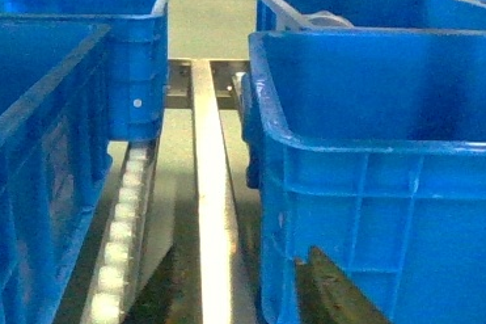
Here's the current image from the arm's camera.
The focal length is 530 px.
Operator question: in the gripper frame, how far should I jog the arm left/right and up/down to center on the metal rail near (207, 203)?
right by 0.1 in and down by 9.9 in
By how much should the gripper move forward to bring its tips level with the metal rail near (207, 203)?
about 14.3 in
